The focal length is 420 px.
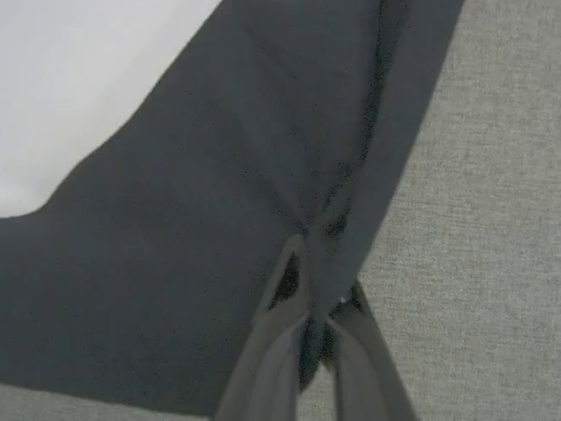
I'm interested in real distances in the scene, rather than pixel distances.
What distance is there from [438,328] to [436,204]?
50mm

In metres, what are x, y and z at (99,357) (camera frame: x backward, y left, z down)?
(-0.166, 0.071, 0.058)

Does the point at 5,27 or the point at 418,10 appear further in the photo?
the point at 5,27

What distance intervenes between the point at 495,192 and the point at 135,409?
17.2 centimetres

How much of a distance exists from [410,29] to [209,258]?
0.115 meters

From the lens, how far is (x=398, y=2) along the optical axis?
0.508 feet

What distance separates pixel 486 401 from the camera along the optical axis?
162 millimetres

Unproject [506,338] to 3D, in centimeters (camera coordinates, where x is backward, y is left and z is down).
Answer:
(-16.1, -9.0, 5.1)

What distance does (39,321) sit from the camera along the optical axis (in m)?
0.167

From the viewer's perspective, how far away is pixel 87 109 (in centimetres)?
17.1

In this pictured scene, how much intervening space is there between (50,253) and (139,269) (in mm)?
37

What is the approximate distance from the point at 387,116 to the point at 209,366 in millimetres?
114

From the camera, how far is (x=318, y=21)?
155mm

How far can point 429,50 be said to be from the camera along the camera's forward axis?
0.505ft

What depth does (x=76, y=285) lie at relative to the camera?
0.535ft

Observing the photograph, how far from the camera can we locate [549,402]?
0.159 metres

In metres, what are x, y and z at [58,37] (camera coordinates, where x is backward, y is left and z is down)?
(-0.173, 0.092, -0.072)

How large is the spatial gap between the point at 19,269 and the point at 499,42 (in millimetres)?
208

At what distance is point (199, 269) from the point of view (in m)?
0.160
